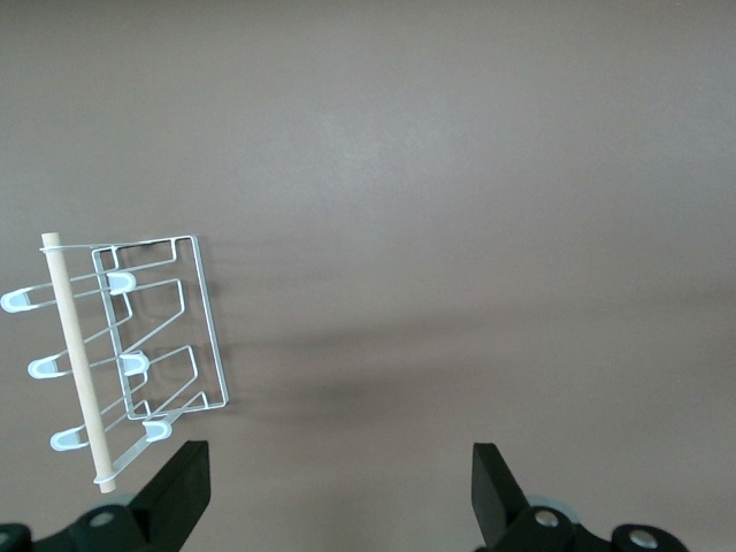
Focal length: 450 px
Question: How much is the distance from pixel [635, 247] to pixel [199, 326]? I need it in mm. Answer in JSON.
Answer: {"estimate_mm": 563}

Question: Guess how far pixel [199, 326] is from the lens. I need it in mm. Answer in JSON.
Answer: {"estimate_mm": 573}

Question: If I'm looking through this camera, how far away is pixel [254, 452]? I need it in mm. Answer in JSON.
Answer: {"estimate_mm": 596}

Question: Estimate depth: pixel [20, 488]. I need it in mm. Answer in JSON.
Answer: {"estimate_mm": 607}

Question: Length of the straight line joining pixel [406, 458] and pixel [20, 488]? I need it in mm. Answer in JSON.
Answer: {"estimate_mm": 530}

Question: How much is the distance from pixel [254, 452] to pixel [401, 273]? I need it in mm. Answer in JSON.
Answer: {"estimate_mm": 311}

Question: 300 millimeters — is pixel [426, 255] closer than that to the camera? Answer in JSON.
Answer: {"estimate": false}

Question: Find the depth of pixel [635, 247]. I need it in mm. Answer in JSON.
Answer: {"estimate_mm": 557}

